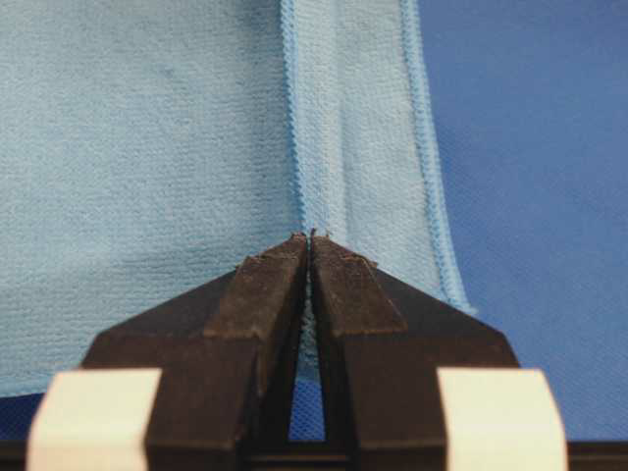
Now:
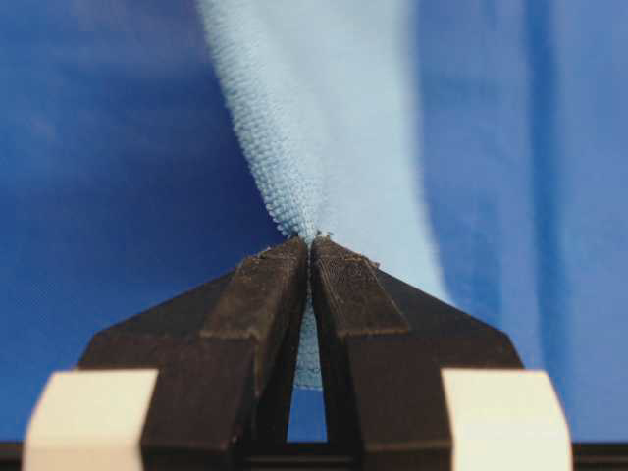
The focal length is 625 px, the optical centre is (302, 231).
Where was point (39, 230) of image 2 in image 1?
out of view
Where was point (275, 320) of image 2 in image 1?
on the gripper
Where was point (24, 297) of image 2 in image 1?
out of view
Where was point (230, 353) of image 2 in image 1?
on the gripper
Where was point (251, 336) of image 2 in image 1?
on the gripper
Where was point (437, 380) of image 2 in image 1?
on the gripper
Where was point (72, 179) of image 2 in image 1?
out of view
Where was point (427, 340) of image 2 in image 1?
on the gripper
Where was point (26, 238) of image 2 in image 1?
out of view
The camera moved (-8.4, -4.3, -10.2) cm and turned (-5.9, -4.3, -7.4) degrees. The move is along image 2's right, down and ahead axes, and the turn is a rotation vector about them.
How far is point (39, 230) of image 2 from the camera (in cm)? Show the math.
In image 1: out of view, so can't triangulate
Depth by eye ≈ 30.4 cm
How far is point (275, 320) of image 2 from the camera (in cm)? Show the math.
In image 1: it moves with the camera, so can't triangulate
Depth by eye ≈ 10.7 cm
